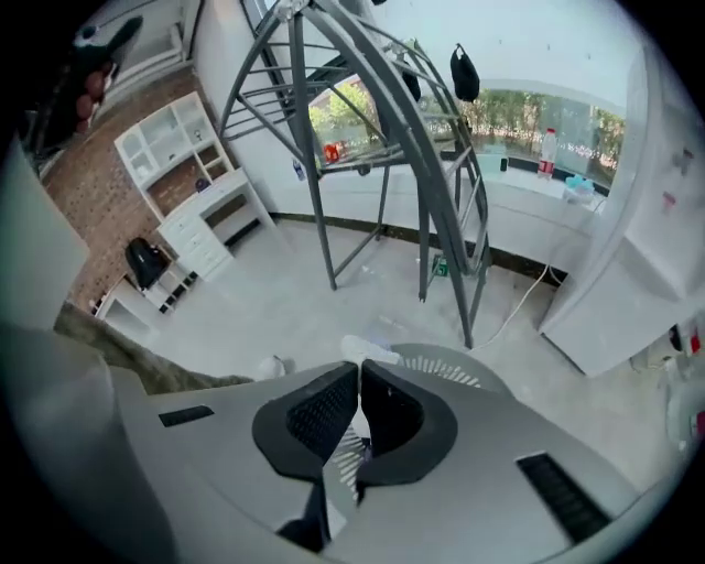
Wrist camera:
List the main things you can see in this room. There is a grey metal frame, a white desk with shelves, a black bag, a window, a bottle with a red cap, a white cable and a slotted basket.
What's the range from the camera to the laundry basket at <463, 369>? 256 millimeters.
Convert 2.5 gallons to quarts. 10 quarts
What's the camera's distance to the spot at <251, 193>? 1483 millimeters.
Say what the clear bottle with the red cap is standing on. It is standing on the ledge in front of the window.
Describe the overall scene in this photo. A fisheye view shows a bright room with a pale floor, a large grey metal frame in the middle and a wide window looking out on greenery. White furniture stands against a brick-patterned wall on the left, and a tall white appliance or cabinet is on the right. Dark gripper fingers are in the foreground, above a slotted grey basket.
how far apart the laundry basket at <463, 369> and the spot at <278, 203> 2161 millimeters.
